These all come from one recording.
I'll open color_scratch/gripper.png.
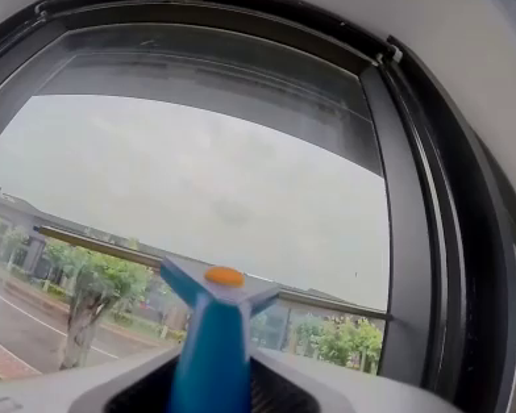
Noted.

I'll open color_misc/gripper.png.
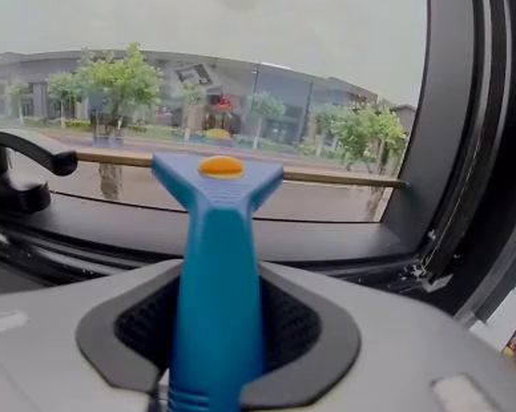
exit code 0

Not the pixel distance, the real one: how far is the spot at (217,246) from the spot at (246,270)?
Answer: 0.6 inches
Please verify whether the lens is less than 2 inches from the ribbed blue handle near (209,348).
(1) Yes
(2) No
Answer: 2
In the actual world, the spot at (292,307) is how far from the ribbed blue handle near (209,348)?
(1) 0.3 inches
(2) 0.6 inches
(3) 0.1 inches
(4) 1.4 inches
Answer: 4
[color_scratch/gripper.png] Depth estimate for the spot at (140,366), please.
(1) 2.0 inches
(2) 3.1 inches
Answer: 1
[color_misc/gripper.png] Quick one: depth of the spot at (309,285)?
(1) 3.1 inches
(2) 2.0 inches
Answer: 1
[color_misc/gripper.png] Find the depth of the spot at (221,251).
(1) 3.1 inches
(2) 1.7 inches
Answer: 1
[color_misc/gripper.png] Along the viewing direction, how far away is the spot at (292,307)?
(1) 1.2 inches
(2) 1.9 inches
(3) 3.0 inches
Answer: 3
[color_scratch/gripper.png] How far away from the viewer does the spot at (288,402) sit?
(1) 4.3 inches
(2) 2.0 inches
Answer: 2
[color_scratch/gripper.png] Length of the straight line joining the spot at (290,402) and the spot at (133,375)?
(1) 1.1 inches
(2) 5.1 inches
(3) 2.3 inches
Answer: 3
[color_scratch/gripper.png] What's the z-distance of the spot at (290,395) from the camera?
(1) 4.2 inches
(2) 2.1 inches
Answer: 2
